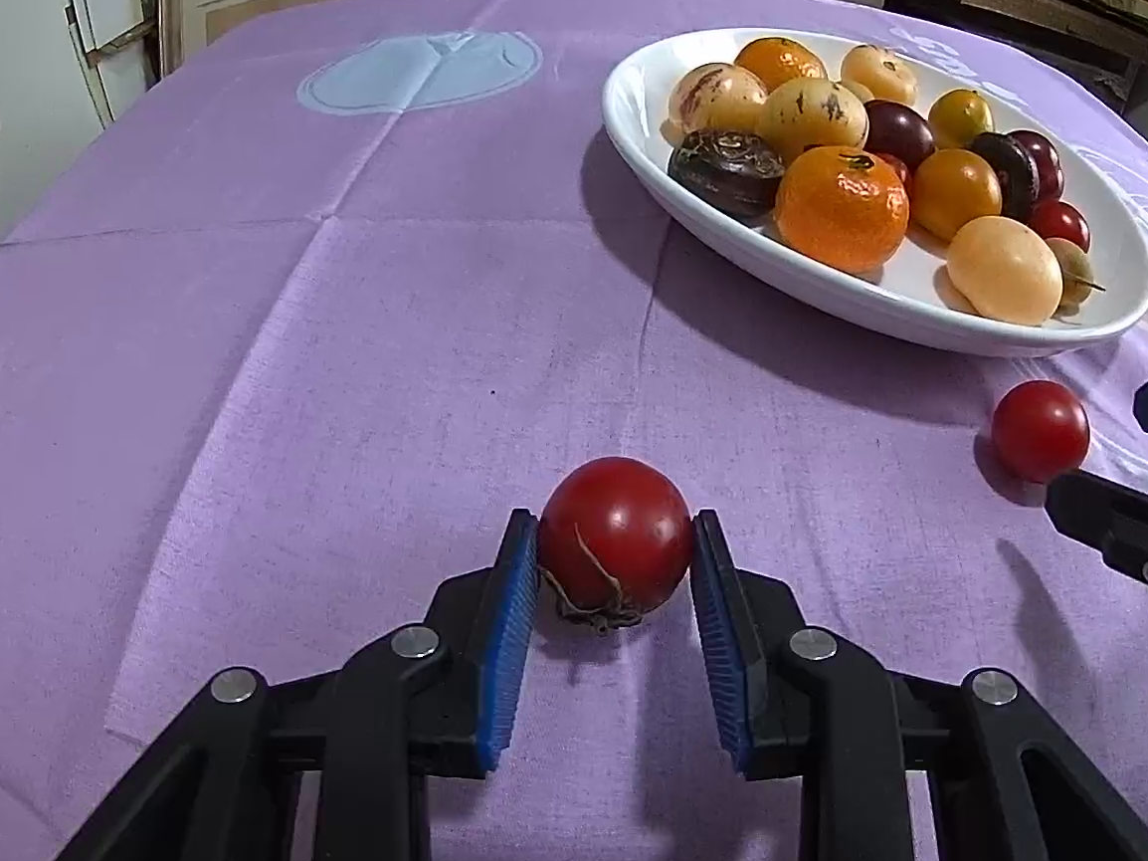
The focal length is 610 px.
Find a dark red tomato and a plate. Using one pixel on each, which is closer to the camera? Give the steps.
Dark red tomato: pixel (615, 541), depth ≈ 10.6 cm
Plate: pixel (823, 291), depth ≈ 15.9 cm
Compare the depths: 10.6 < 15.9
Closer to the camera: dark red tomato
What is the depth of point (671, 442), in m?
0.162
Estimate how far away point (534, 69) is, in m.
0.341
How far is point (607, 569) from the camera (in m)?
0.104
